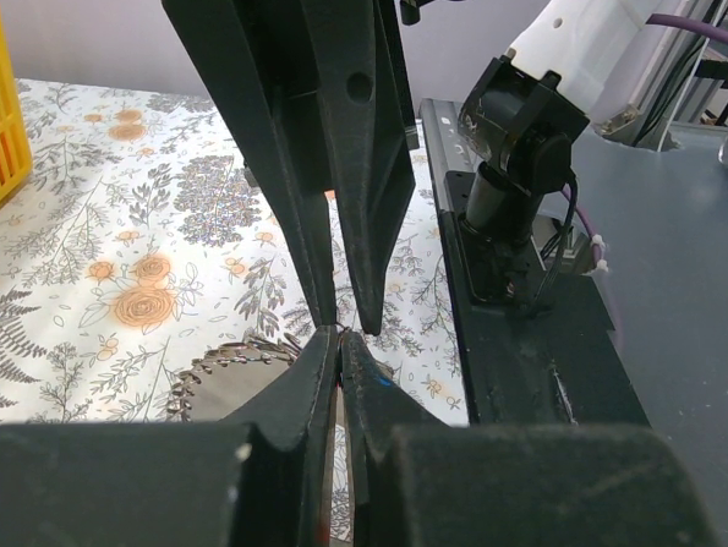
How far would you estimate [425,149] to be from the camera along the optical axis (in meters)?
0.58

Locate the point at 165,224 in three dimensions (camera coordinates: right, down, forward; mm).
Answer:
(-177, -44, 420)

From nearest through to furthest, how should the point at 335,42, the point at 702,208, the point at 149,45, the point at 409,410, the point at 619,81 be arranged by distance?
1. the point at 409,410
2. the point at 335,42
3. the point at 702,208
4. the point at 149,45
5. the point at 619,81

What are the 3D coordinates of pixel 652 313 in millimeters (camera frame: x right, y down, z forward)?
(243, 34, 410)

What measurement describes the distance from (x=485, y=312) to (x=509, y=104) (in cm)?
15.9

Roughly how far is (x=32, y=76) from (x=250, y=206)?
0.43 m

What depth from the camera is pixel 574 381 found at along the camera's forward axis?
345 millimetres

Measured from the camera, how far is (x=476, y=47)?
64.2 centimetres

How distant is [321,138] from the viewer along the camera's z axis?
17.3cm

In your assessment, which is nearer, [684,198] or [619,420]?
[619,420]

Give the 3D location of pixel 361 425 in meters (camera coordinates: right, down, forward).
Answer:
(0.000, 0.024, 0.075)

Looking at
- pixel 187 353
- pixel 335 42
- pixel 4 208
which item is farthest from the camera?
pixel 4 208

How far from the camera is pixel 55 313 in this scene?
33.2 cm

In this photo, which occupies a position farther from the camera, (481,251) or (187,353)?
(481,251)

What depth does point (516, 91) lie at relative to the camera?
35.9 centimetres

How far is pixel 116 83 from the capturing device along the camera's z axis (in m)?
0.64

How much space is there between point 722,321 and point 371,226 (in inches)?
15.52

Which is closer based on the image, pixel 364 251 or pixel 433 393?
pixel 364 251

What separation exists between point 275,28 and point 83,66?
617 mm

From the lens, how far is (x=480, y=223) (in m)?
0.44

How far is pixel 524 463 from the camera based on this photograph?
0.03 m

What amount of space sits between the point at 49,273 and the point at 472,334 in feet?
1.09

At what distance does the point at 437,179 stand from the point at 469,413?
0.29m
